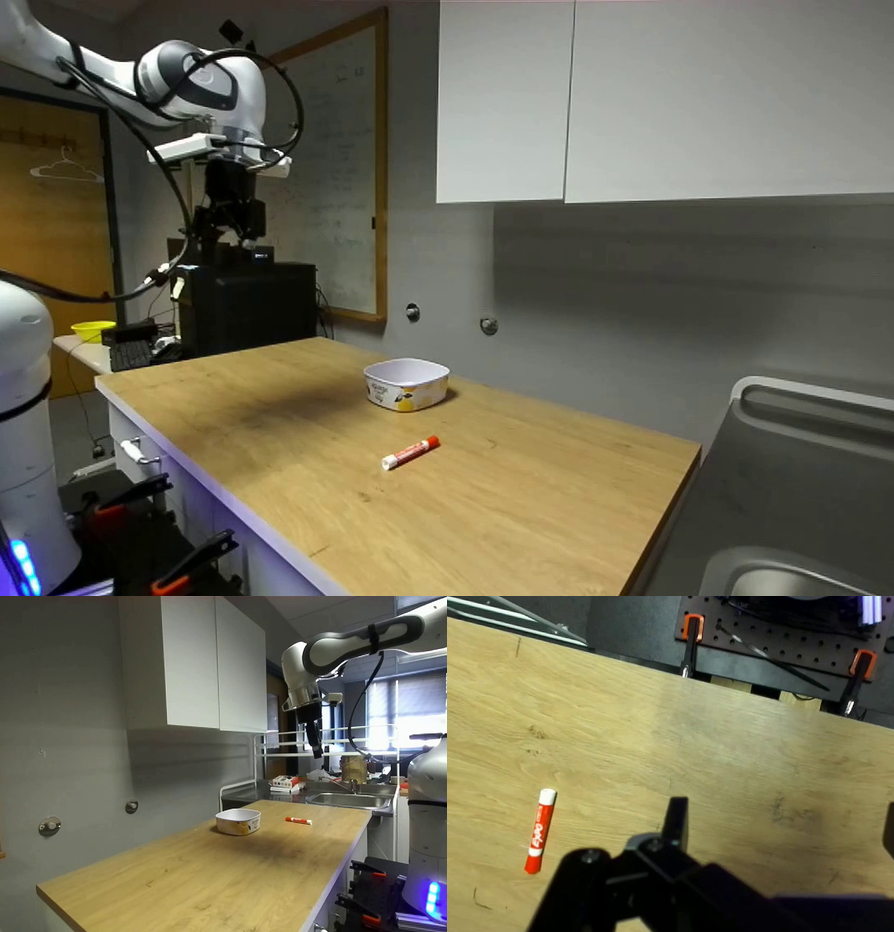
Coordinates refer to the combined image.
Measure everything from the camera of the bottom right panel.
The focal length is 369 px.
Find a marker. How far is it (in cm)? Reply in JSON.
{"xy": [540, 830], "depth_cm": 50.8}
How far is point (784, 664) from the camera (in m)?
0.56
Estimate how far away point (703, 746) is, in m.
0.47
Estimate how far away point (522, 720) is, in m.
0.49
